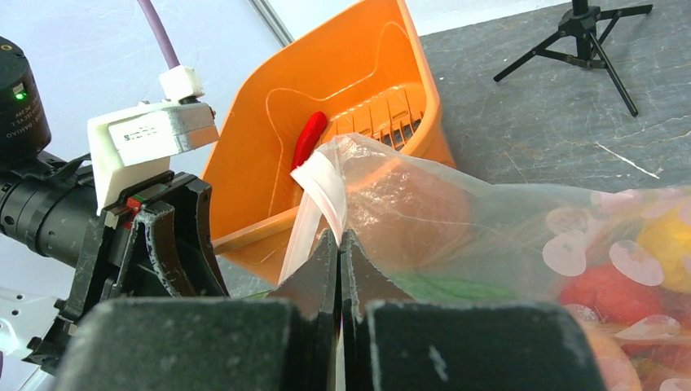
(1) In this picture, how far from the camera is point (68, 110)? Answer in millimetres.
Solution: 663
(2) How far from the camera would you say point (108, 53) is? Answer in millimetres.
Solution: 694
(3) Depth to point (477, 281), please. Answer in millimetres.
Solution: 252
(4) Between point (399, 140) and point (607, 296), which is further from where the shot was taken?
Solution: point (399, 140)
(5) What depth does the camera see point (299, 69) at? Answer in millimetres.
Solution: 567
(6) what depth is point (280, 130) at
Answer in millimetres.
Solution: 585
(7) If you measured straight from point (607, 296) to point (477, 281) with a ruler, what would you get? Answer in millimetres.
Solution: 108
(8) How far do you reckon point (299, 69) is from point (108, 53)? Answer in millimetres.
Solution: 424
